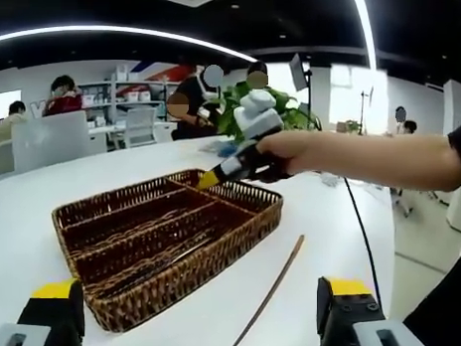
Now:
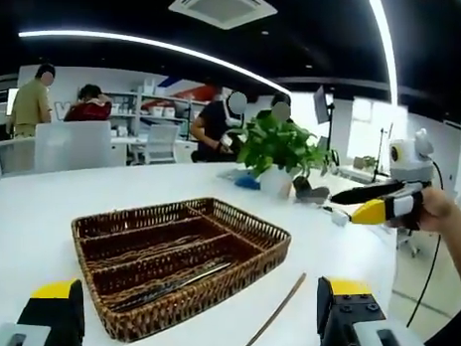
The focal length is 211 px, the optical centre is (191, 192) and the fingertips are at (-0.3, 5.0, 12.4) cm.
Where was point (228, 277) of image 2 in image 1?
[220, 247]
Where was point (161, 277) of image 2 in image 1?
[150, 256]
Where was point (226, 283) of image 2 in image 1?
[219, 254]
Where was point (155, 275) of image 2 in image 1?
[143, 255]
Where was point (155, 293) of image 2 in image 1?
[146, 274]
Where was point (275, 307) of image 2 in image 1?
[277, 272]
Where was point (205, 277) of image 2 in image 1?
[197, 250]
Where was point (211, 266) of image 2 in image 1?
[202, 238]
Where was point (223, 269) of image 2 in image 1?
[215, 239]
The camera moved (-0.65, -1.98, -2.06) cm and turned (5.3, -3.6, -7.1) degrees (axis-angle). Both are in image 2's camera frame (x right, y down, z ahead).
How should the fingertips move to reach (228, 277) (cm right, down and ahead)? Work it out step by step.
Match in image 1: (220, 247)
Lens distortion: small
With the camera's turn undone = (220, 247) rotated by (-5.3, 3.6, 7.1) degrees = (226, 273)
Shift in y = 273 − 277 = -4 px, too small to triangulate
Estimated depth ≈ 25.4 cm
Right of the camera ≈ 4.8 cm
Down from the camera ≈ 11.0 cm
From the fingertips = (right, down, depth) − fingertips = (4.8, 11.0, 25.4) − (-0.3, 5.0, 12.4) = (5.1, 6.0, 13.0) cm
Between the fingers? no
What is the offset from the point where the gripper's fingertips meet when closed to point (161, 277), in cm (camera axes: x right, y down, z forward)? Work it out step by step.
Match in image 1: (150, 256)
Lens distortion: small
With the camera's turn undone = (150, 256) rotated by (-5.3, 3.6, 7.1) degrees = (154, 272)
Shift in x = 154 − 161 = -7 px, too small to triangulate
Estimated depth ≈ 29.6 cm
Right of the camera ≈ -4.5 cm
Down from the camera ≈ 12.8 cm
From the fingertips = (right, down, depth) − fingertips = (-4.5, 12.8, 29.6) − (-0.3, 5.0, 12.4) = (-4.2, 7.8, 17.2) cm
Between the fingers? no
